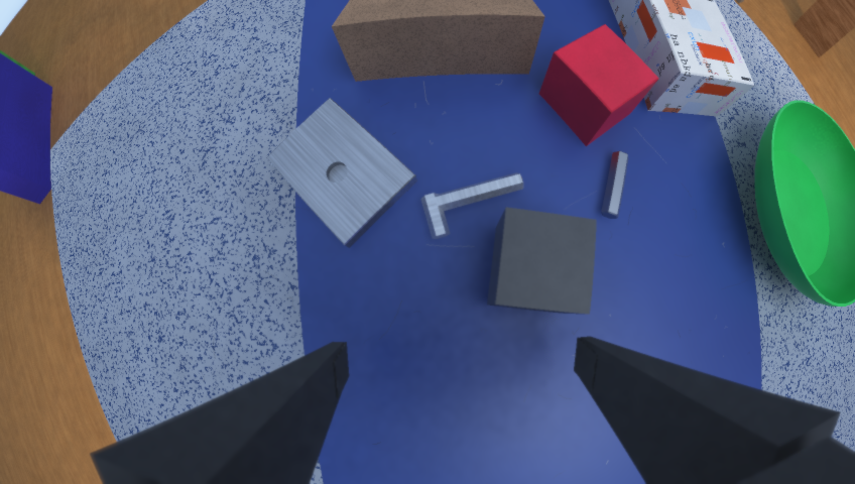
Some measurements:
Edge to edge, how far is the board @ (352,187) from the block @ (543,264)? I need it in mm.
46

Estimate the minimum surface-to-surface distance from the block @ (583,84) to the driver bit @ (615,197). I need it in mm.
12

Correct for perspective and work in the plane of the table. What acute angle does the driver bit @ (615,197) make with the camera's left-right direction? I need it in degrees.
71

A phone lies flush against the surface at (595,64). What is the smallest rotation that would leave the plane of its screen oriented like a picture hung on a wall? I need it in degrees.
90

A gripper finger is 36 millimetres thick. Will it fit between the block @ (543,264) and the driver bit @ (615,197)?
No.

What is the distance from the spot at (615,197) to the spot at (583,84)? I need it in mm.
59

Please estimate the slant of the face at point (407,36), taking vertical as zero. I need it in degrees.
0

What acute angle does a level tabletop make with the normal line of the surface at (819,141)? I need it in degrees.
31

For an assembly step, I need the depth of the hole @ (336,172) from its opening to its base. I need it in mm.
4

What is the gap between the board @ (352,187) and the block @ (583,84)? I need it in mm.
85

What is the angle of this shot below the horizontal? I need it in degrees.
79

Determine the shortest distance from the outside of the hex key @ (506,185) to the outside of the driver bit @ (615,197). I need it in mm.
42

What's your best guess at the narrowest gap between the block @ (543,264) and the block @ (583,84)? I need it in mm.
51

